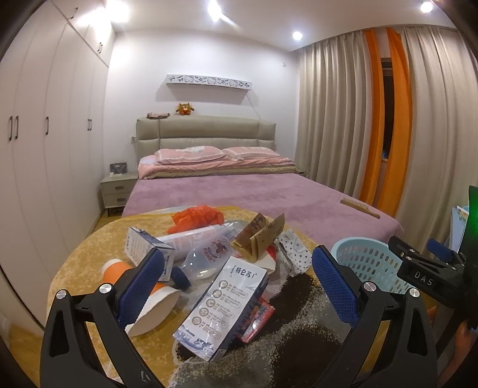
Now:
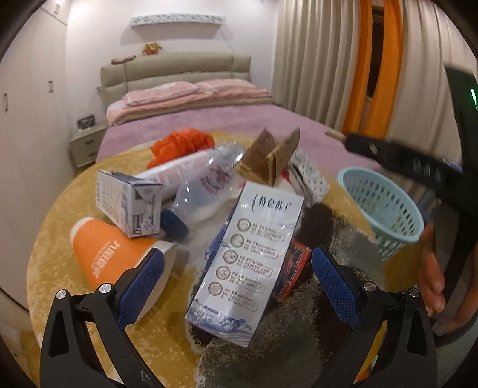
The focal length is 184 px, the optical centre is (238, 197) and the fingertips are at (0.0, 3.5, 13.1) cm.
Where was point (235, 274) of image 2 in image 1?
[211, 314]
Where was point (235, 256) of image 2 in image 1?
[213, 303]
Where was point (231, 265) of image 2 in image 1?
[210, 308]
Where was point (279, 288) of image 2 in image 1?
[244, 331]
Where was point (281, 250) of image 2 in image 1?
[243, 303]
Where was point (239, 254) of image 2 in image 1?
[216, 302]
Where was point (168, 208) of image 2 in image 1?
[177, 266]
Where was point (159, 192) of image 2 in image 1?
[172, 254]
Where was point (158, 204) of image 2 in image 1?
[170, 262]
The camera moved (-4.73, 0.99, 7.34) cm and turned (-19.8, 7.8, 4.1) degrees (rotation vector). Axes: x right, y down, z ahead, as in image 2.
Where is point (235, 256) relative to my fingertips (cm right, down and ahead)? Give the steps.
In image 1: (213, 303)
Lens distortion: noticeable, but triangulation still works here
Corrected for the turn = (213, 303) rotated by (19.8, -7.8, -4.1) degrees = (196, 234)
Shift in x = 196 - 235 = -39 px
Pixels from centre = 196 - 238 = -42 px
Depth = (focal length × move right - pixels from centre × move ahead) / shift = (184 × (-4.73) - (-42) × 7.34) / (-39) = (-870.32 - (-308.28)) / (-39) = -562.04 / (-39) = 14.4 cm
Right of the camera ≈ -0.3 cm
Down from the camera ≈ 4.8 cm
From the fingertips = (right, down, depth) - fingertips = (-0.3, 4.8, 14.4) - (0.0, 3.5, 13.1) = (-0.3, 1.3, 1.3) cm
Would closing now pinch that exact spot? maybe
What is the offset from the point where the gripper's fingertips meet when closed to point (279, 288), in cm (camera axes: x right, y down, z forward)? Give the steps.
In image 1: (244, 331)
Lens distortion: noticeable, but triangulation still works here
Corrected for the turn = (244, 331) rotated by (19.8, -7.8, -4.1) degrees = (226, 251)
Shift in x = 226 - 279 = -53 px
Pixels from centre = 226 - 238 = -12 px
Depth = (focal length × move right - pixels from centre × move ahead) / shift = (184 × (-4.73) - (-12) × 7.34) / (-53) = (-870.32 - (-88.08)) / (-53) = -782.24 / (-53) = 14.8 cm
Right of the camera ≈ 3.6 cm
Down from the camera ≈ 8.2 cm
From the fingertips = (right, down, depth) - fingertips = (3.6, 8.2, 14.8) - (0.0, 3.5, 13.1) = (3.6, 4.7, 1.7) cm
Would closing now pinch that exact spot? no
